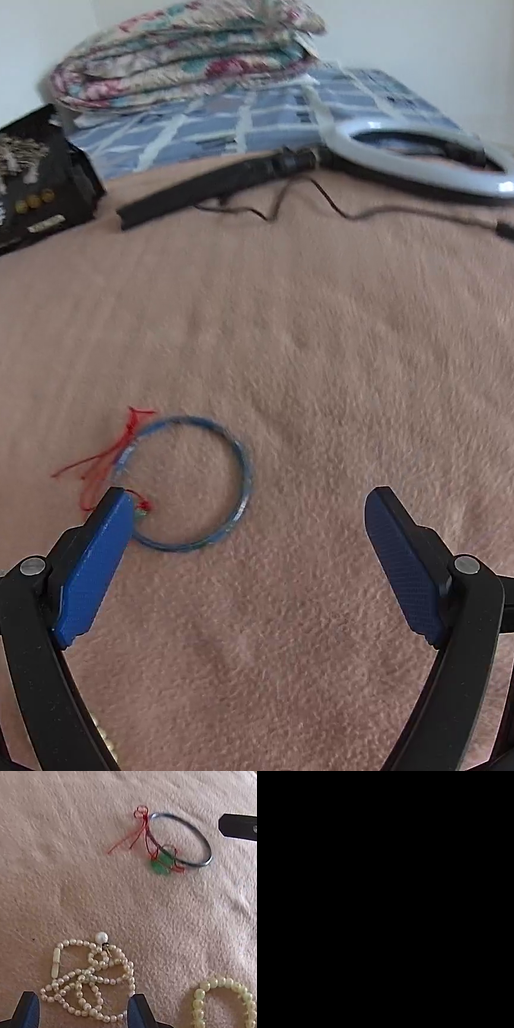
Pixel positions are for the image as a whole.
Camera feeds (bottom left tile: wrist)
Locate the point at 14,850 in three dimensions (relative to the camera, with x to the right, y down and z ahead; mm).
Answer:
(-85, -39, 192)

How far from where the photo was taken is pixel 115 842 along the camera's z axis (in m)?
0.227

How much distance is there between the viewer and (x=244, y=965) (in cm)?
20.7

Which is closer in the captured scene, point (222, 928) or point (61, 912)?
point (61, 912)

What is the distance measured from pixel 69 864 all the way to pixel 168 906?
0.268 ft

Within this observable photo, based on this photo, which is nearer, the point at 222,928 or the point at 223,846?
the point at 222,928

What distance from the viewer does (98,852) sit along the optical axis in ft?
0.706

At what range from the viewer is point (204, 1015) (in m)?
0.174

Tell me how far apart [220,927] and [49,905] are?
137 mm

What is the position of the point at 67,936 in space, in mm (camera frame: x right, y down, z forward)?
(-39, 23, 170)

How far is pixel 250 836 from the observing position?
0.608 ft

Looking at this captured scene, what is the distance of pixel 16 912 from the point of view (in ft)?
0.548

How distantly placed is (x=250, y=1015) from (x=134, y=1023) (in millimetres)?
132

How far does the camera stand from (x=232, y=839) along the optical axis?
0.290m

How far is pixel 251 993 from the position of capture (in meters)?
0.190

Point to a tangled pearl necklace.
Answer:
[89, 979]

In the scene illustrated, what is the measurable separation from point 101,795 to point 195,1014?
212 mm

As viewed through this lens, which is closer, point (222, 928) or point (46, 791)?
point (222, 928)
